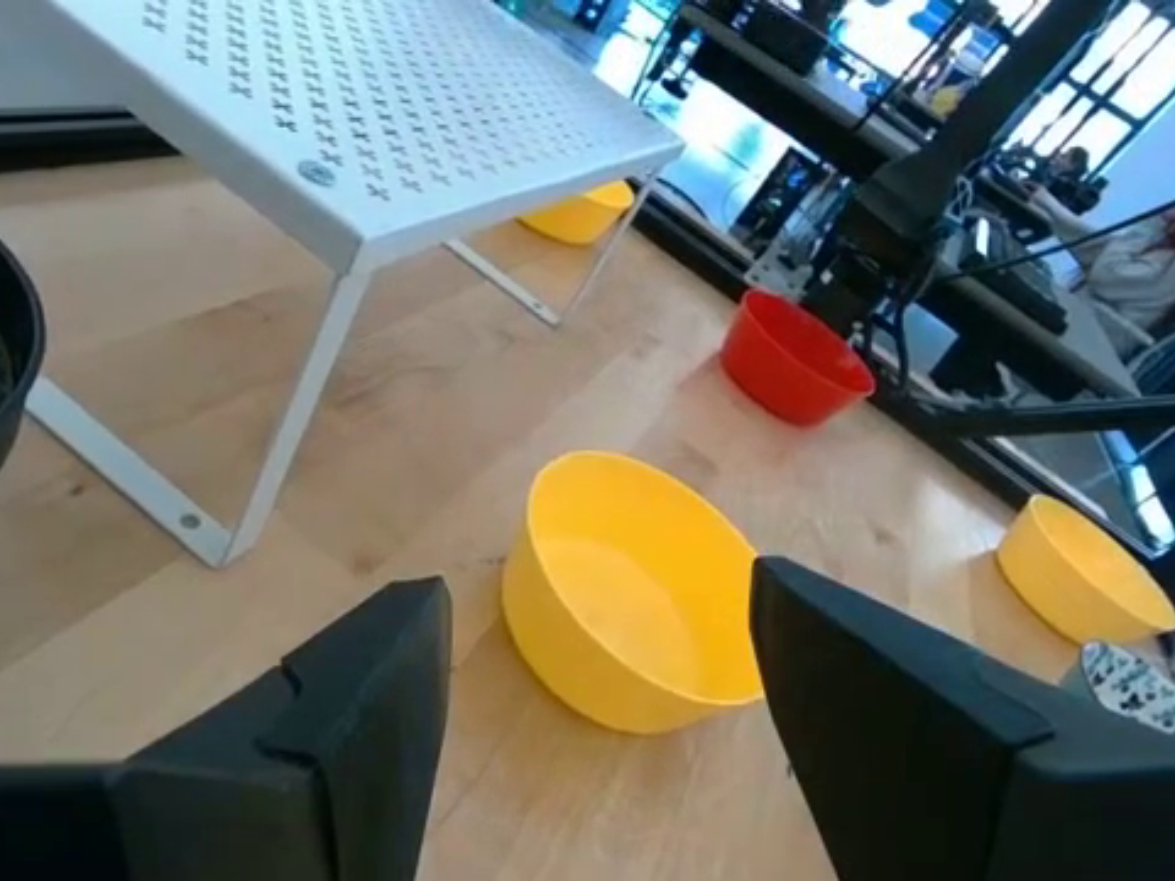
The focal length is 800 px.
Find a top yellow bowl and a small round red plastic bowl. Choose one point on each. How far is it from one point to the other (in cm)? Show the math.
Top yellow bowl: pixel (1078, 576), depth ≈ 52.6 cm
Small round red plastic bowl: pixel (794, 365), depth ≈ 55.8 cm
Offset in the image plane ≈ 23.1 cm
Depth offset = 55.8 − 52.6 = 3.2 cm
Total distance = √(offset in the image plane² + depth offset²) = √(23.1² + 3.2²) = 23.3 cm
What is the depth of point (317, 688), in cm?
7.0
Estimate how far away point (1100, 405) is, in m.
0.66
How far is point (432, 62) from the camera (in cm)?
32.2
